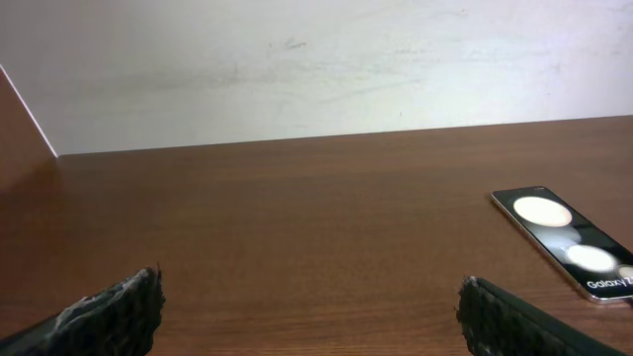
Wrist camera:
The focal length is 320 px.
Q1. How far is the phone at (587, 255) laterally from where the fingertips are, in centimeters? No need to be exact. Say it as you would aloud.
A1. Twenty-six centimetres right

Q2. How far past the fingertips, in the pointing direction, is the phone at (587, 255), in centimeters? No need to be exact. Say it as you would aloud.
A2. Seventeen centimetres

